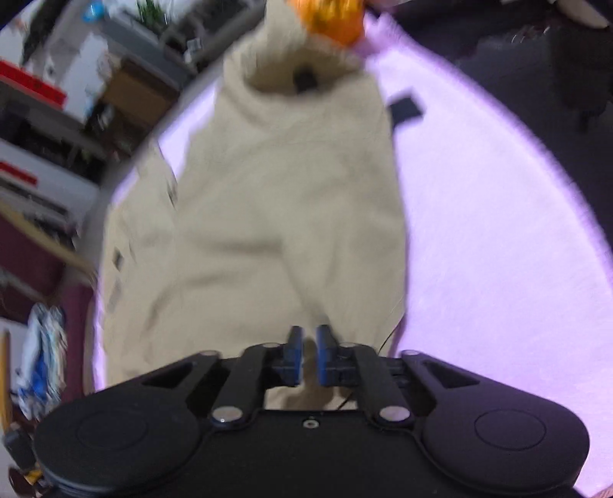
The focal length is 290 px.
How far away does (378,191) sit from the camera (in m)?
0.200

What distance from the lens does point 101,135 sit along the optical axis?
5.920ft

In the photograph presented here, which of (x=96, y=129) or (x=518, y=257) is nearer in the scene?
(x=518, y=257)

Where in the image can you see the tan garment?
[267, 214]

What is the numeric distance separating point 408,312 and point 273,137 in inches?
7.94

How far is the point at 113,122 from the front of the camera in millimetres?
1739

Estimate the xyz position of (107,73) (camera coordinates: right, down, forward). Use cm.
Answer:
(-158.3, -147.5, 137.1)

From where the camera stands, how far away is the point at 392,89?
24.1cm

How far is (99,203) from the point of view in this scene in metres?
2.530

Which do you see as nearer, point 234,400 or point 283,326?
point 234,400

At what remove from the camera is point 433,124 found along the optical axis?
0.682 ft

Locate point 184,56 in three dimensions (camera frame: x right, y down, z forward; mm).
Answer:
(-978, -1596, 1577)

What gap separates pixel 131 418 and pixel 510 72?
350mm

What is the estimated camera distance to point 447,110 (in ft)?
0.668

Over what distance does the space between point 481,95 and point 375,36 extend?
0.150 m

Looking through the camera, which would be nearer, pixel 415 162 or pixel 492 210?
pixel 492 210

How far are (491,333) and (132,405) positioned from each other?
0.600ft

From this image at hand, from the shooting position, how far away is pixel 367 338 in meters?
0.171
